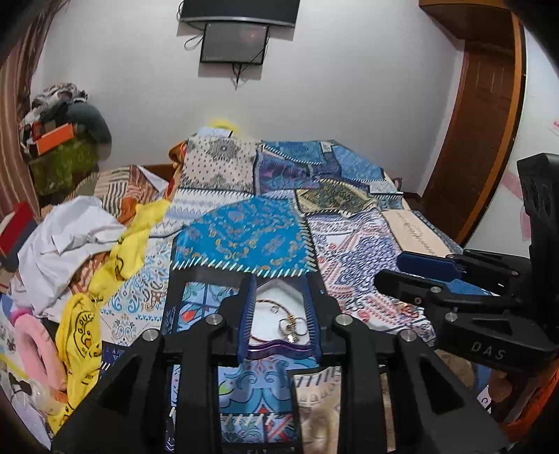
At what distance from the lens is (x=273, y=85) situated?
122.3cm

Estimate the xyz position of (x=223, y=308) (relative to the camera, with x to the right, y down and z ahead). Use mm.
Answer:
(-25, 37, 88)

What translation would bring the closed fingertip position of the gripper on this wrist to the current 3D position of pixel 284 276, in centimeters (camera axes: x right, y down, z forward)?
(0.7, 3.9, 17.5)

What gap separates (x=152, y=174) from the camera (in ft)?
2.683

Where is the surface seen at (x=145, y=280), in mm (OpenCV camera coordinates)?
(-191, 79, 255)

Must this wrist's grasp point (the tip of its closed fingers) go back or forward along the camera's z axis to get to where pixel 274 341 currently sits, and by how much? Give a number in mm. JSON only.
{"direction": "forward", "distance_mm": 58}

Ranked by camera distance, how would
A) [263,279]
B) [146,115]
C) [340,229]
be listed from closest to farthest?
[263,279] < [340,229] < [146,115]

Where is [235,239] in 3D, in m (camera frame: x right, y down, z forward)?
(-0.071, 0.022, 0.338)

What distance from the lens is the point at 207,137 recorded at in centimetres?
61.0

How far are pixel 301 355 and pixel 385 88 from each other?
1.865 meters

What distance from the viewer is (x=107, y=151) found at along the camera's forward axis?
116.9 centimetres

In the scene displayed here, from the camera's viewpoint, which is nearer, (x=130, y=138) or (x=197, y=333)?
(x=197, y=333)

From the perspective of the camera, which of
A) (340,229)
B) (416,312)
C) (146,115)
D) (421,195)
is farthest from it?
(421,195)

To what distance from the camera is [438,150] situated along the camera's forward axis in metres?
1.707

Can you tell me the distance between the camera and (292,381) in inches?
6.92

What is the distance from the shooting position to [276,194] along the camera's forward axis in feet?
1.766

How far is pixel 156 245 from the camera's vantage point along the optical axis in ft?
1.204

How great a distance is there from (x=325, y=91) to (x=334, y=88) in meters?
0.076

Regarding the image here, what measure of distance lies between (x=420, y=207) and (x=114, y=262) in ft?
8.249

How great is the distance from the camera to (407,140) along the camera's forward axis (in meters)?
1.660

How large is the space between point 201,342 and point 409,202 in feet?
8.096

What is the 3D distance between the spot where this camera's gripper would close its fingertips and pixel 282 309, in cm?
11.9

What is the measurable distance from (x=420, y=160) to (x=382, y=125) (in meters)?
0.684

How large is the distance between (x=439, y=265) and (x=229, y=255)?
263 mm

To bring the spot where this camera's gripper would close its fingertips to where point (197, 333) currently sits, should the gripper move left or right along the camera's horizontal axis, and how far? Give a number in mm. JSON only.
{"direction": "left", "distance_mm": 31}

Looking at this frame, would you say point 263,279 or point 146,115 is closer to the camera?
point 263,279

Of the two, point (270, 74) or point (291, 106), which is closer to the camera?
point (270, 74)
